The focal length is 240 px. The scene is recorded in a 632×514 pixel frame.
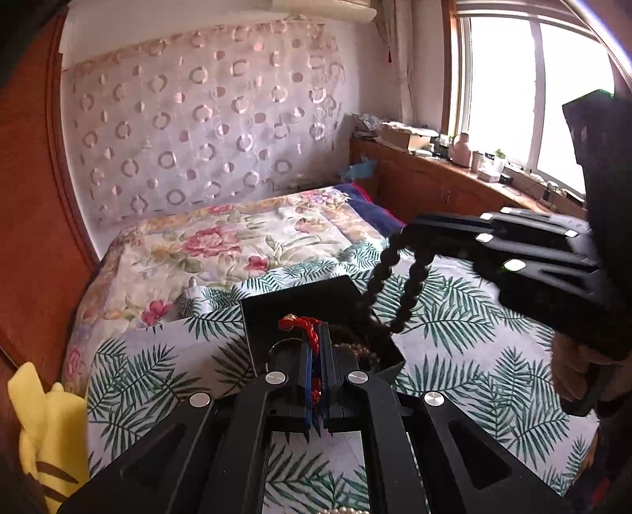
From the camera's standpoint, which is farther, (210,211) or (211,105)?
(211,105)

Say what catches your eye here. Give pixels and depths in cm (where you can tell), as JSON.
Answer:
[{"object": "pearl strand", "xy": [340, 511]}, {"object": "red cord bracelet", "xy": [304, 326]}, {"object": "beads", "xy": [399, 289]}, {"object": "yellow plush toy", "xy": [44, 431]}, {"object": "floral quilt", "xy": [221, 245], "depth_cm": 95.6}, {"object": "black open box", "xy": [300, 305], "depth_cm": 27.1}]

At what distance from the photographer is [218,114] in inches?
57.24

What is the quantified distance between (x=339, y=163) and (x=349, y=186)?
78.0cm

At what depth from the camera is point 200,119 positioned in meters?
1.415

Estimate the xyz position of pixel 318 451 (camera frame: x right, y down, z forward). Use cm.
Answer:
(0.3, 16.5, 17.5)

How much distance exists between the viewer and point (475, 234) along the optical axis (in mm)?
104

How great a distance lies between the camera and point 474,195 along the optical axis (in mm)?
1111

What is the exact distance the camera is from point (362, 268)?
805 mm

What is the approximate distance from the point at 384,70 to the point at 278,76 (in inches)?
38.95

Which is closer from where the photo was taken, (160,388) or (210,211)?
(160,388)

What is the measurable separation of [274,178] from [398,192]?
1.036 m

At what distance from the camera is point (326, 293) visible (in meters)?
0.276

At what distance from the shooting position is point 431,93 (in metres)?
1.432

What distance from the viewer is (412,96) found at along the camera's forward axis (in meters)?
1.579

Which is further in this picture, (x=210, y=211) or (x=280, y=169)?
(x=280, y=169)

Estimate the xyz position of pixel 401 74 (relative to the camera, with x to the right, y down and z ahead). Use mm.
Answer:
(716, -1619, 1443)

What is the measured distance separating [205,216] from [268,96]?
44.53 inches
